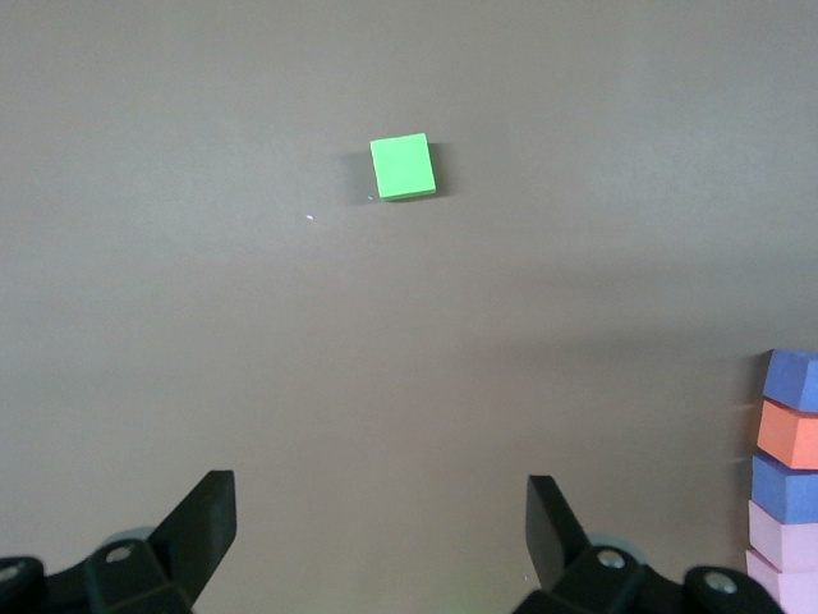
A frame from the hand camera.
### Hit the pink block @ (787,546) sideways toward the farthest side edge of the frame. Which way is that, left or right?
Left.

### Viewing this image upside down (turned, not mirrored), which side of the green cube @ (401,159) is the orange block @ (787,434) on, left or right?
Left.

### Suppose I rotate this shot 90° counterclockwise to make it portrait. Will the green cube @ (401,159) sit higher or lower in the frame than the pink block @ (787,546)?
Lower.

